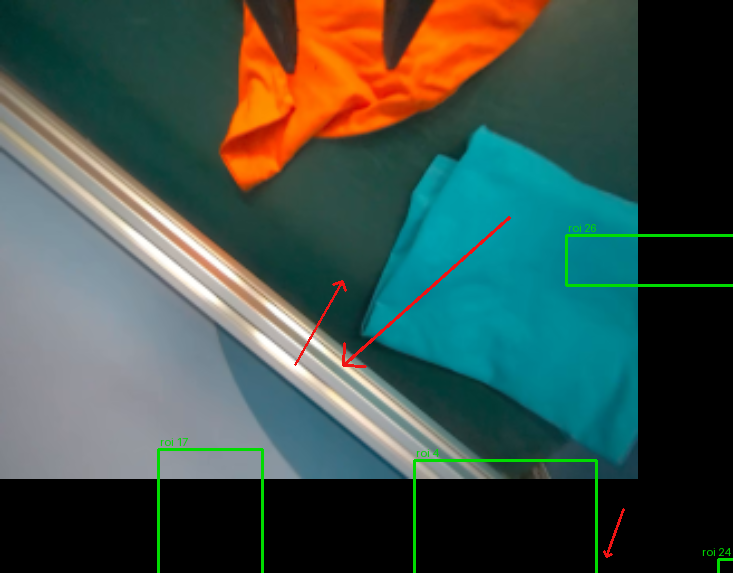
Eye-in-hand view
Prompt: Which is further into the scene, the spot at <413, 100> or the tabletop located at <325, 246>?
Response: tabletop located at <325, 246>

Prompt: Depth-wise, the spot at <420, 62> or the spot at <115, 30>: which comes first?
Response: spot at <420, 62>

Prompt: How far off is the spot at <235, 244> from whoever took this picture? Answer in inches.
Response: 11.4

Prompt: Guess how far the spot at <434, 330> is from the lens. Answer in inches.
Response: 9.2

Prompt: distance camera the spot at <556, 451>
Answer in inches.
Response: 9.8

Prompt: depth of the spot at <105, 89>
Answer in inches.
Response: 11.2

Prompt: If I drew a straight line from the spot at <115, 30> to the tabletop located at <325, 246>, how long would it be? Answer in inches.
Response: 11.0

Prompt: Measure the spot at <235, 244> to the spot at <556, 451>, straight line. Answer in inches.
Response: 14.5

